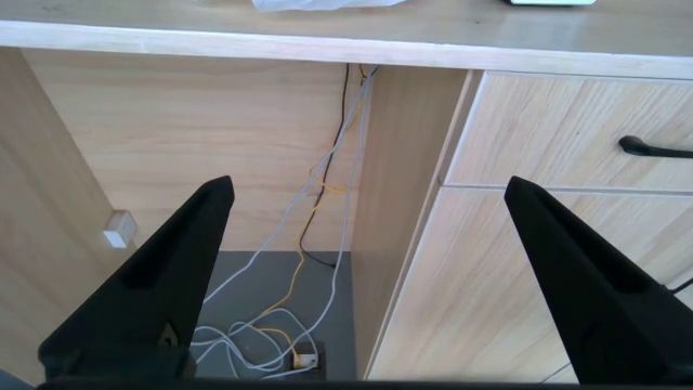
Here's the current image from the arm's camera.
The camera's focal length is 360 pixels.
Pixel (77, 192) has a depth from the camera of 902 mm.
The camera's distance to pixel (454, 319) comes out to 639 mm.
The real-world distance between pixel (562, 225) and pixel (77, 192) is approximately 1096 mm.
The image puts pixel (232, 309) at a depth of 1095 mm.
Pixel (562, 225) appears at a camera distance of 103 mm.
Out of pixel (94, 206) and pixel (466, 234), the one further from the camera is pixel (94, 206).
The estimated depth of pixel (190, 184) from the camera is 1017 mm.
